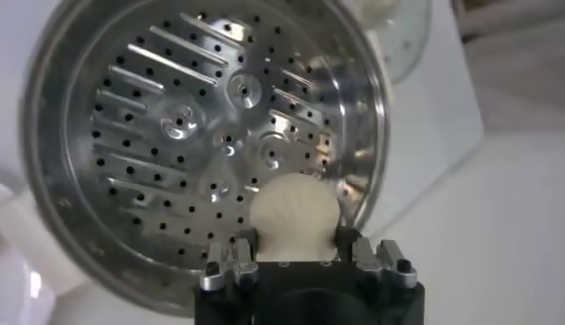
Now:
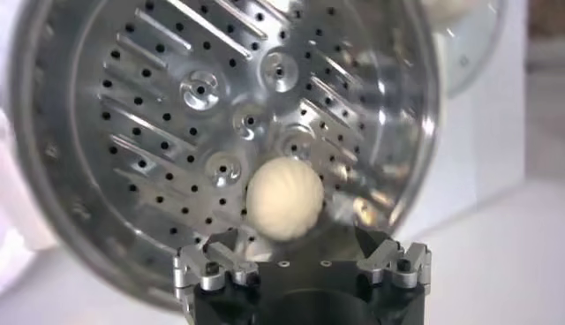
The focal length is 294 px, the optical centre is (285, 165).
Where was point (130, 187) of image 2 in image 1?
[134, 221]
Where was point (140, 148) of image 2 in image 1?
[137, 184]
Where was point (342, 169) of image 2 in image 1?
[318, 162]
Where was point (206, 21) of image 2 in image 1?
[171, 62]
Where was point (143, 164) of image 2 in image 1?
[142, 198]
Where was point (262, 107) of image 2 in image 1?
[236, 124]
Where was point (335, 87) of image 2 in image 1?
[296, 93]
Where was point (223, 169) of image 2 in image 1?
[214, 186]
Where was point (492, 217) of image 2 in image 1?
[465, 178]
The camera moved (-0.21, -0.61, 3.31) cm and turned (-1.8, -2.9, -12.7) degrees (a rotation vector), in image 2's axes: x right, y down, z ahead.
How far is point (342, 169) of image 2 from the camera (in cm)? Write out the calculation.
In image 1: (318, 162)
Lens distortion: small
With the camera's turn undone = (318, 162) rotated by (1.8, 2.9, 12.7) degrees = (334, 162)
Shift in x = 334 - 342 = -8 px, too small to triangulate
Depth ≈ 29.3 cm
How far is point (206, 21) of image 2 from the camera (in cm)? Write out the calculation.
In image 1: (171, 62)
Lens distortion: small
With the camera's turn undone = (171, 62) rotated by (1.8, 2.9, 12.7) degrees = (213, 32)
Shift in y = 32 - 21 = 11 px
Pixels from centre = 32 - 165 = -133 px
Depth = (focal length · move down - pixels from centre · move ahead) / shift = (294 · (-0.61) - (-133) · 3.31) / 11 = (-179.34 - (-440.23)) / 11 = 260.89 / 11 = 23.7 cm
